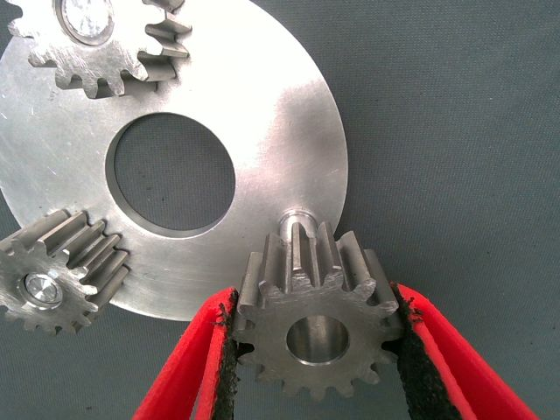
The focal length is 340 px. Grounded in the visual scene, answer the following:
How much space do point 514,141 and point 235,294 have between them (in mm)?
124

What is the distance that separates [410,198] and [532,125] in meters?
0.053

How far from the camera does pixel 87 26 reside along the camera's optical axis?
9.1 centimetres

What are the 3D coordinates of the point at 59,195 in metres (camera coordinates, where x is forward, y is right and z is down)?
(0.135, -0.091, -0.008)

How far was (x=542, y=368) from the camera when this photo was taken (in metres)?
0.181

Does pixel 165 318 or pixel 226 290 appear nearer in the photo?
pixel 226 290

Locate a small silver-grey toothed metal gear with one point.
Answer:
[317,319]

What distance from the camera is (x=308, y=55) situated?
11.6cm

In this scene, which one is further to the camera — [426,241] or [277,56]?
[426,241]

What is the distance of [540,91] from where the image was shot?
0.126 m

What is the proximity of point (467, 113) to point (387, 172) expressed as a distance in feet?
0.122

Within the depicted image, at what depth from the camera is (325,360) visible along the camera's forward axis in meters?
0.087

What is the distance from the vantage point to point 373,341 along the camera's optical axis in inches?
3.24

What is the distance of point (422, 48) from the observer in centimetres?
12.0

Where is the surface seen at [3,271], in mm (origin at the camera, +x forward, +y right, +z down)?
(117, -99, 19)

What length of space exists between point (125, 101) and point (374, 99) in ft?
0.298

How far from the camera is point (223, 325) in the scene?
0.077 meters

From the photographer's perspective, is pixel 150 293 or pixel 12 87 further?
pixel 150 293
